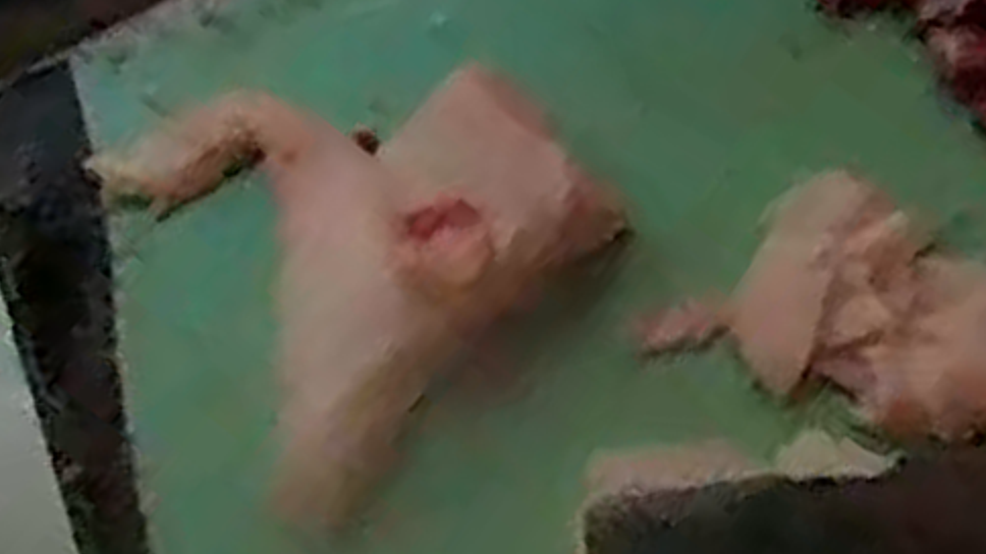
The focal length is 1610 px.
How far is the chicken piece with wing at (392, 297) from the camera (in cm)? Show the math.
Edges: (276, 413), (627, 219)
Actual span ≈ 10.7 cm
Span in pixels = √((627 - 276)² + (413 - 219)²) = 401 px
Distance from the camera = focal length × actual span / span in pixels = 1610 × 10.7 / 401 = 43.0 cm
